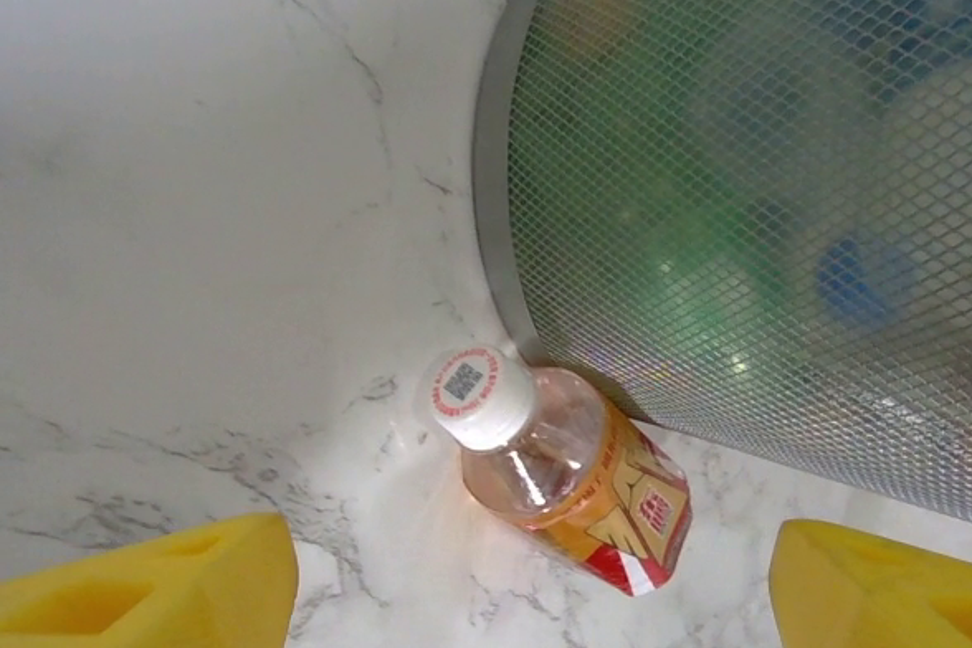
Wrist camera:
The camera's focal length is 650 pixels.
horizontal and vertical gripper correction for the bin at [794, 202] - Right: 6.2 cm and up: 2.7 cm.
the bottle at [571, 490] from gripper fingertips - 11.6 cm.
tool tip to the bin at [794, 202] along axis - 8.5 cm.
